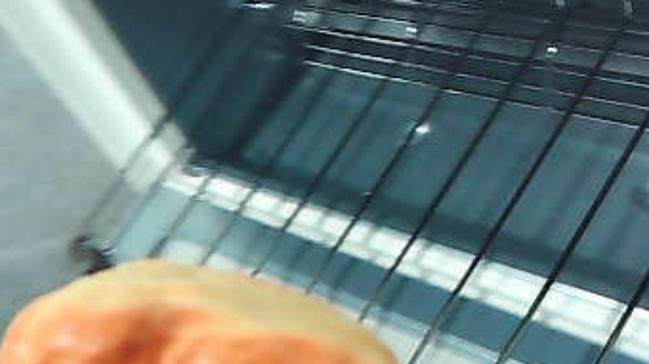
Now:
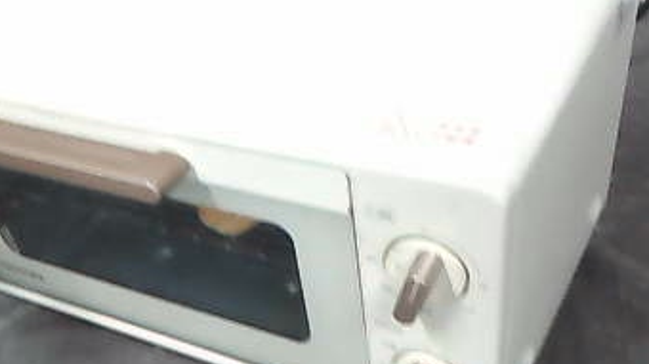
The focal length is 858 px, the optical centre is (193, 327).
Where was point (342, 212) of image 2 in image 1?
out of view
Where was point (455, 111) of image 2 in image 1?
out of view
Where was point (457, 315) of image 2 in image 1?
out of view
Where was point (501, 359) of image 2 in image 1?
out of view
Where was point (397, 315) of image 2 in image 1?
out of view
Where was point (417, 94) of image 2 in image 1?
out of view
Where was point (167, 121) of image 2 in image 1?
out of view
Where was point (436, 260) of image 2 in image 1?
out of view
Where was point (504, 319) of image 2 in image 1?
out of view
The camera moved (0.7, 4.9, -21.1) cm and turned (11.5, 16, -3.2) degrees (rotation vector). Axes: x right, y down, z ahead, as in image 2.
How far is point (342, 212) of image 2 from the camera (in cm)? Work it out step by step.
In image 1: out of view, so can't triangulate
Estimated depth ≈ 37.2 cm
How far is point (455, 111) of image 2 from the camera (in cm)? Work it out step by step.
In image 1: out of view, so can't triangulate
Estimated depth ≈ 35.6 cm
